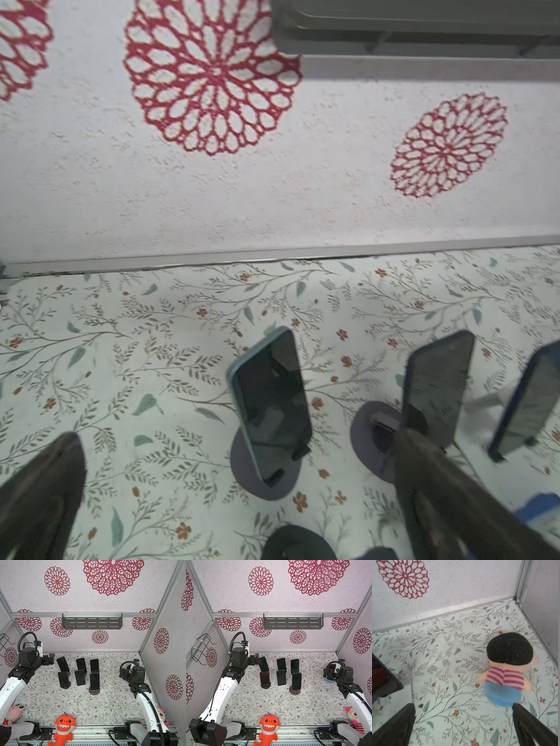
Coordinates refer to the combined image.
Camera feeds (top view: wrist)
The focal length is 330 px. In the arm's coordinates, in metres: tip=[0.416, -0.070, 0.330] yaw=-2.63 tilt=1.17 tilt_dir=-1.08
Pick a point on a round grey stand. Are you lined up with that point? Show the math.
Round grey stand: pixel (240, 458)
Going straight down, the gripper lands at: (229, 532)
Gap right in the image ≈ 0.012 m
Gap up in the image ≈ 0.063 m
Image right, in the arm's axes = (cos(yaw), sin(yaw)) = (cos(-2.63), sin(-2.63)) = (-0.872, -0.490)
Image up, in the arm's axes = (-sin(yaw), cos(yaw)) = (0.490, -0.872)
Move = gap right * image right + gap up * image up = 0.012 * (-0.872, -0.490) + 0.063 * (0.490, -0.872) = (0.020, -0.061) m
New position = tip + move = (0.416, -0.070) + (0.020, -0.061) = (0.436, -0.131) m
Distance to move = sqrt(0.020^2 + (-0.061)^2) = 0.064 m
Lined up (within 0.02 m)? 0.064 >= 0.02, so no
